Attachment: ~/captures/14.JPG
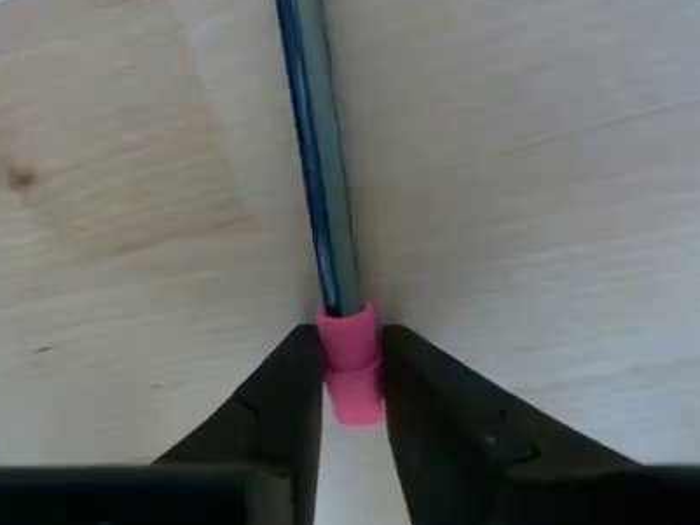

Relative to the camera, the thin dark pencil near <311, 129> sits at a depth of eight centimetres.
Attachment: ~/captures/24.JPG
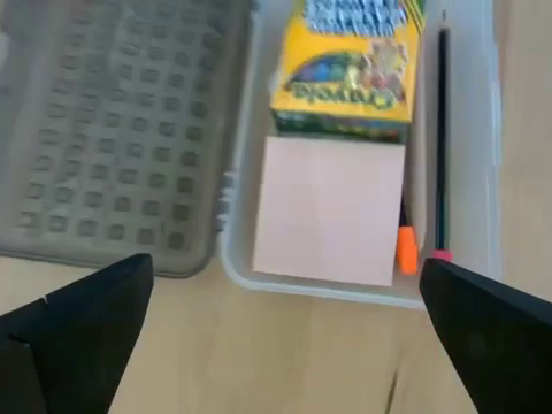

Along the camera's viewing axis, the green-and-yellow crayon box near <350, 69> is eighteen centimetres out.
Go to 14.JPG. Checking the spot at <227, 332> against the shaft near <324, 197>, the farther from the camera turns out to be the spot at <227, 332>.
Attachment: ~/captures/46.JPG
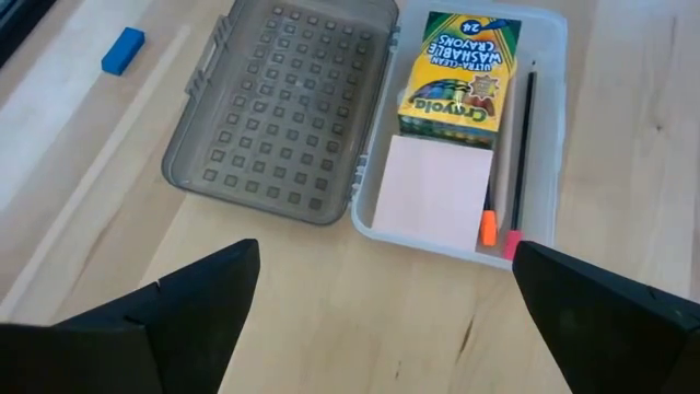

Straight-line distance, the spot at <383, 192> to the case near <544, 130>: fourteen centimetres.
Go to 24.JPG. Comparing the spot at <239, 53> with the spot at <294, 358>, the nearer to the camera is the spot at <294, 358>.
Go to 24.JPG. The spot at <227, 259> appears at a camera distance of twenty centimetres.
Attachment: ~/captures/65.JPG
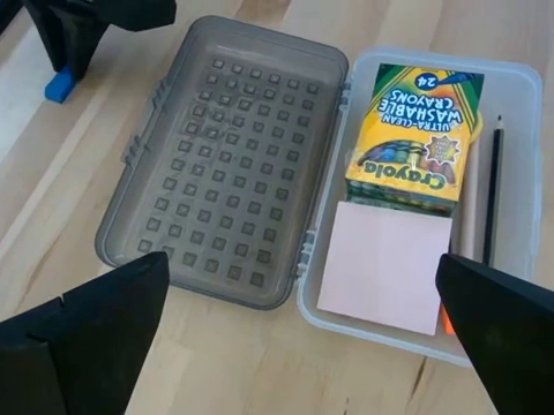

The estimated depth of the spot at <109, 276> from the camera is nine centimetres.
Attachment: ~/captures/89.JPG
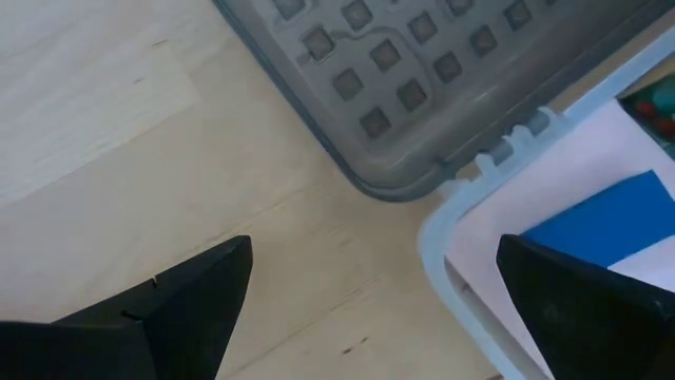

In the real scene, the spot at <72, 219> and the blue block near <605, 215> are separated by nineteen centimetres, point to point.
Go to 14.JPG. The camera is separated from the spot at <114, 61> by nine centimetres.
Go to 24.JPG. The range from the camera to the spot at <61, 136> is twenty-two centimetres.
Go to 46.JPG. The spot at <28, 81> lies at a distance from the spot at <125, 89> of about ten centimetres.
